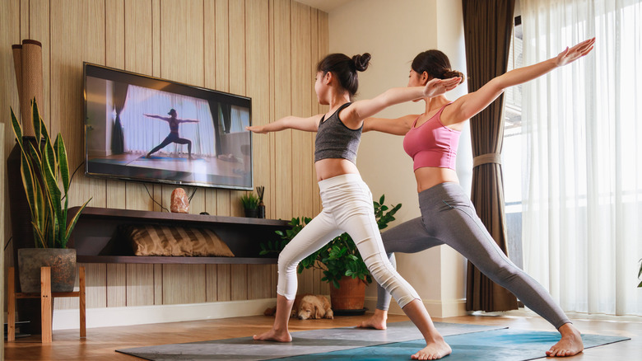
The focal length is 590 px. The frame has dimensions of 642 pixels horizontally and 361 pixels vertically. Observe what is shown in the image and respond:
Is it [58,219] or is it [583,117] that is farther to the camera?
[583,117]

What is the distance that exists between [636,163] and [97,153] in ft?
10.8

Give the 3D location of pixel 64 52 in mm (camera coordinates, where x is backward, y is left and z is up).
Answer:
(-3664, 1603, 800)

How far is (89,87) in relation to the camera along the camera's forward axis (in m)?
3.62

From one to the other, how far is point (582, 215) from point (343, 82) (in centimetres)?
215

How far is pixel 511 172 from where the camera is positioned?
4.30 meters

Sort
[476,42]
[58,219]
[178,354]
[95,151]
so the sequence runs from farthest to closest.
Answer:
[476,42], [95,151], [58,219], [178,354]

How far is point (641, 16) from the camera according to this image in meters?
3.61

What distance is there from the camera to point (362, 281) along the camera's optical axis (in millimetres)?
4367

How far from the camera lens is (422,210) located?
99.3 inches

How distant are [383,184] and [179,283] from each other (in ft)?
5.68

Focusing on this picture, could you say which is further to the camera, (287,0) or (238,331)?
(287,0)

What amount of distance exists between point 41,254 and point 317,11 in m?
3.36

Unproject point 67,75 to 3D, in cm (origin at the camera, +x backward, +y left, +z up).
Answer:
(-367, 158, 66)

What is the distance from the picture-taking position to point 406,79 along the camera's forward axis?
4.53m

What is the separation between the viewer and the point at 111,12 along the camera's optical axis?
390 cm

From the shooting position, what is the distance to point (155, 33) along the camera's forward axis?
163 inches

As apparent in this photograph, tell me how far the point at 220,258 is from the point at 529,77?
243cm

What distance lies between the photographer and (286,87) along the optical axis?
4.94 meters

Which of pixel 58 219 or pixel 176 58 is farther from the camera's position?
pixel 176 58

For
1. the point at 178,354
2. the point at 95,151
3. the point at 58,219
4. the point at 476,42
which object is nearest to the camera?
the point at 178,354

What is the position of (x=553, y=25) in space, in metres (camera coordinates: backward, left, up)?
(-4.05, -1.61, 1.07)

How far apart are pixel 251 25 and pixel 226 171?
1.28 metres
